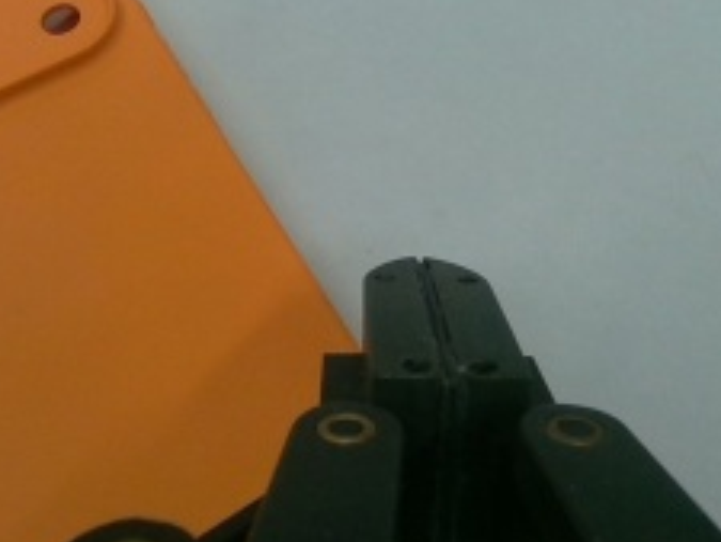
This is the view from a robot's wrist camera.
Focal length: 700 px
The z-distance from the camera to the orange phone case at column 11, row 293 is 11.9 centimetres.
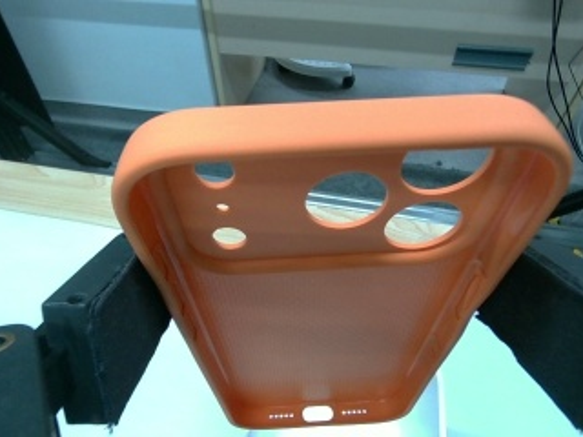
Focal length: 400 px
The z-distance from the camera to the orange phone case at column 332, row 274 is 8.6 centimetres.
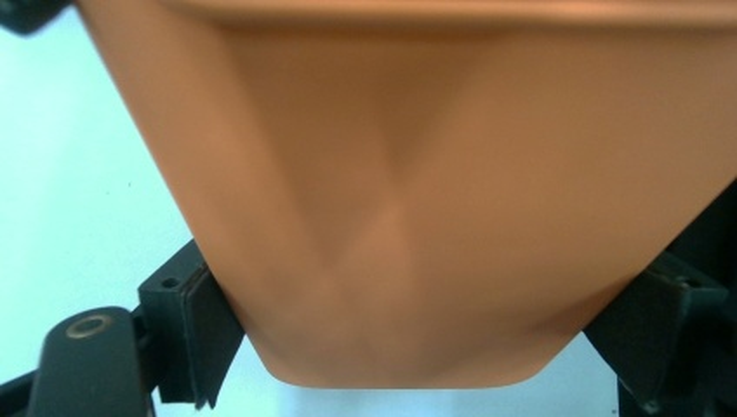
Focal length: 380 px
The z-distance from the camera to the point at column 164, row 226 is 15.4 centimetres.
